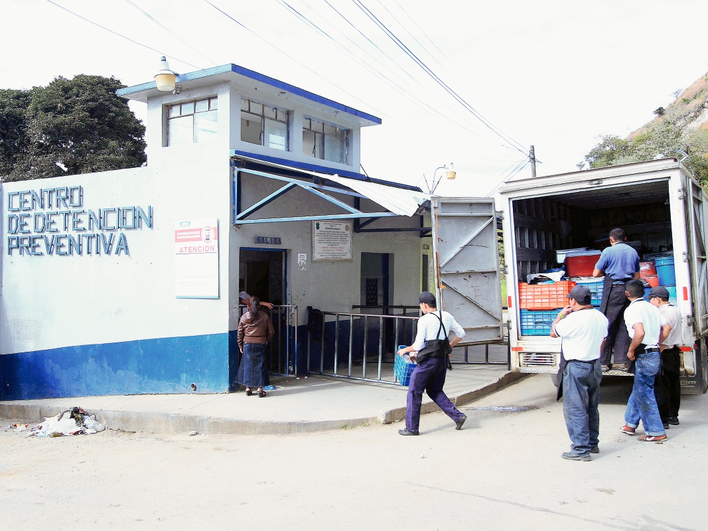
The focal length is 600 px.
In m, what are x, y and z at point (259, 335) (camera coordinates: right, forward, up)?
(-1.32, 8.30, -0.97)

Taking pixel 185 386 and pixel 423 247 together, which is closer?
pixel 185 386

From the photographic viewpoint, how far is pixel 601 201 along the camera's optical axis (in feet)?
35.0

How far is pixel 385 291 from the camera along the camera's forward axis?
40.4 feet

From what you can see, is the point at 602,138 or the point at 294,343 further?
the point at 602,138

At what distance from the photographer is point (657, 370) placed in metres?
5.95

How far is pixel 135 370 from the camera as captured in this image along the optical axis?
9533 mm

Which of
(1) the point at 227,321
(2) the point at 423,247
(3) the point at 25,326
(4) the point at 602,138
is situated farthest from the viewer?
(4) the point at 602,138

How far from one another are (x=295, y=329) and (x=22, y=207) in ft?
19.1

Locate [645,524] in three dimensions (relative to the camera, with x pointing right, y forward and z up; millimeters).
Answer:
(1907, 3928, -1697)

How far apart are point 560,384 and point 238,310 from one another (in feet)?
15.4

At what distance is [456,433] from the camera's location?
21.7 ft

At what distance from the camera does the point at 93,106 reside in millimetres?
23258

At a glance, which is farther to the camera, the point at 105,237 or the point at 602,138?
the point at 602,138

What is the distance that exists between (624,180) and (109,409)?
24.4 feet

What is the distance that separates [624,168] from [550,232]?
3067 mm

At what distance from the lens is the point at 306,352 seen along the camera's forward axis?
394 inches

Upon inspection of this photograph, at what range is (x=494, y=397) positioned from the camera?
8556 millimetres

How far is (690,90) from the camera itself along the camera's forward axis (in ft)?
184

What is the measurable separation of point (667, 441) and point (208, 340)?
6.03 meters

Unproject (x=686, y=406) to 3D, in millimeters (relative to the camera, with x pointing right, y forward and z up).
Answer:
(4199, 7583, -1782)

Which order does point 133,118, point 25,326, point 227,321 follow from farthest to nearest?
point 133,118
point 25,326
point 227,321

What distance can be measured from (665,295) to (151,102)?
794cm
